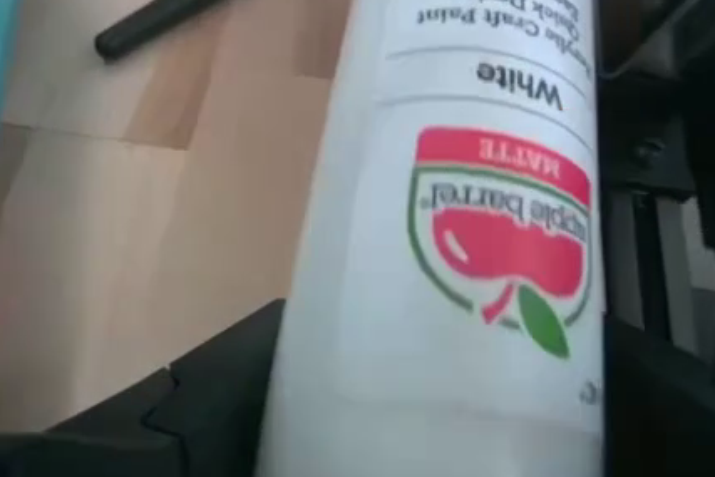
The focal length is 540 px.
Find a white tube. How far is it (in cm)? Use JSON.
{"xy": [432, 425], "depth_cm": 6.4}
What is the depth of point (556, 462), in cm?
6.5
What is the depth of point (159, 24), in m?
0.128
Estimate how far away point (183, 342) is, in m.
0.104
